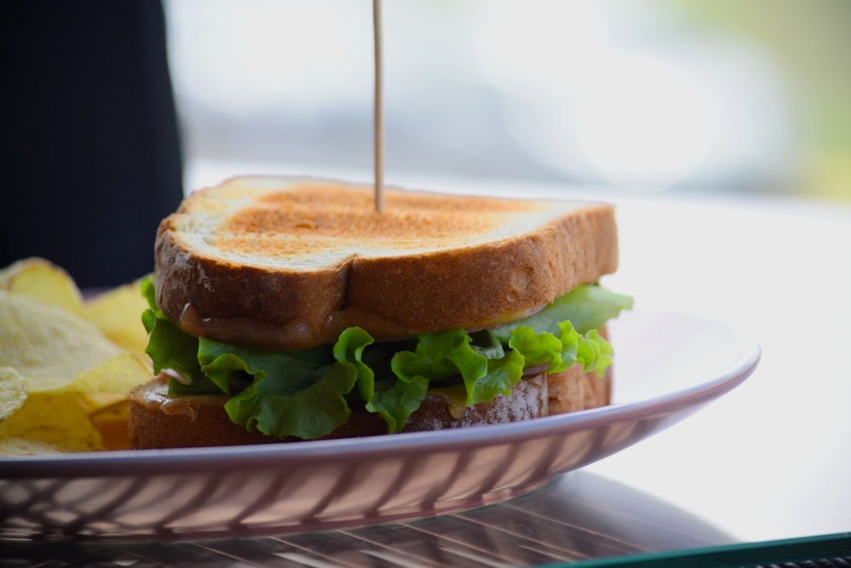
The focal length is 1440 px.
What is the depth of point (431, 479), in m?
0.31
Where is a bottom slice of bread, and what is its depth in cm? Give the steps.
Position in the image: (432, 413)
Edge pixels: (129, 427), (609, 396)
Apparent span = sqrt((609 - 129)^2 + (427 - 396)^2) = 481 px
Real span ≈ 12.2 cm
Distance from the camera = focal length * real span / apparent span = 1440 * 12.2 / 481 = 36.5 cm
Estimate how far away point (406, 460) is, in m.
0.30
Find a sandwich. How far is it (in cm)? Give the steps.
Position in the image: (371, 312)
Edge pixels: (146, 329), (626, 295)
Apparent span = sqrt((626 - 146)^2 + (329 - 295)^2) = 481 px
Real span ≈ 12.1 cm
Distance from the camera = focal length * real span / apparent span = 1440 * 12.1 / 481 = 36.2 cm
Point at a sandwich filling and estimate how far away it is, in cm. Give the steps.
Position in the image: (380, 365)
Edge pixels: (169, 386), (608, 345)
Apparent span = sqrt((608 - 169)^2 + (386 - 345)^2) = 441 px
Real span ≈ 10.8 cm
Distance from the camera = focal length * real span / apparent span = 1440 * 10.8 / 441 = 35.3 cm
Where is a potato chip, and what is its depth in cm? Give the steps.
Position in the image: (108, 381)
Edge pixels: (54, 392), (146, 367)
Apparent span = sqrt((146 - 54)^2 + (392 - 367)^2) = 95 px
Real span ≈ 2.6 cm
Distance from the camera = focal length * real span / apparent span = 1440 * 2.6 / 95 = 39.4 cm
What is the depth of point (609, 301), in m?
0.40
